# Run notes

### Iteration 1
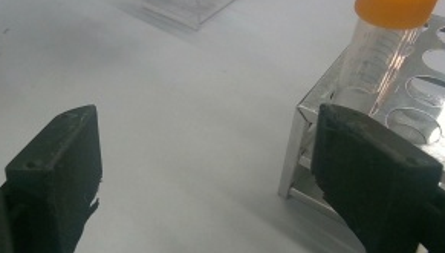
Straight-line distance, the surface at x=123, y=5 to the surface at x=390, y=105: 293 mm.
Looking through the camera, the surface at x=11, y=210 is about 64 mm away.

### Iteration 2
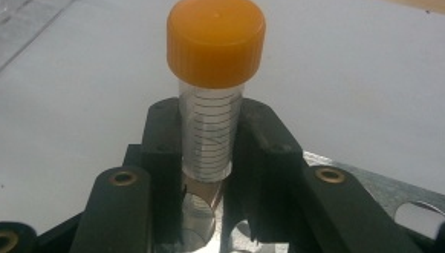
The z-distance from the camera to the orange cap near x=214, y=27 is 60 mm.
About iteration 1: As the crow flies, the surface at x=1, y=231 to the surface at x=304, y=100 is 123 mm.
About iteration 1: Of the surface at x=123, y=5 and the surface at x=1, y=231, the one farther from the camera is the surface at x=123, y=5.
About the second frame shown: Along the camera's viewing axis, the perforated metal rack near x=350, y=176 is 75 mm out.
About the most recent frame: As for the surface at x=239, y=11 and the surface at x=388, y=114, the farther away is the surface at x=388, y=114.
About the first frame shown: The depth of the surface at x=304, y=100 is 148 mm.
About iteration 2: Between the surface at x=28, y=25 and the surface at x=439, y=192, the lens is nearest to the surface at x=439, y=192.
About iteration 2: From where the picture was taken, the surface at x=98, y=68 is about 229 mm away.
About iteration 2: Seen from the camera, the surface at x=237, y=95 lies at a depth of 78 mm.
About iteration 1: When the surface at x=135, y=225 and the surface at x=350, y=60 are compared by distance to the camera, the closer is the surface at x=350, y=60.
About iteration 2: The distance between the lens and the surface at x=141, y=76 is 230 mm.
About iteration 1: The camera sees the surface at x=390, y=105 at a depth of 144 mm.
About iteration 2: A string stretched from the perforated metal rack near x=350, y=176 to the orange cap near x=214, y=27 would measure 43 mm.
